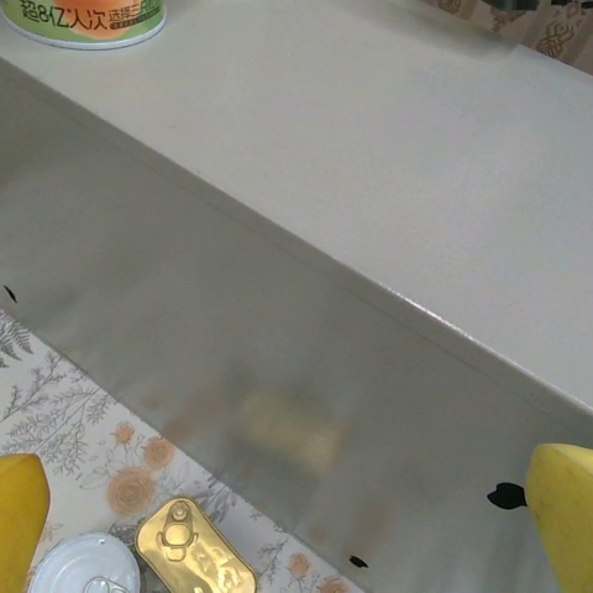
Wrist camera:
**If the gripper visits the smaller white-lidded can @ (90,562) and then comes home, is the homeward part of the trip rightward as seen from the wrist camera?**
yes

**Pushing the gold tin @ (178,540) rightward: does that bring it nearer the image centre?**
yes

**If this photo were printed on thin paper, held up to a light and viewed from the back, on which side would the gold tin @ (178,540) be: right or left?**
right

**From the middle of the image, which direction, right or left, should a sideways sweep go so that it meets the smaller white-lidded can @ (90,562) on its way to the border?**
left

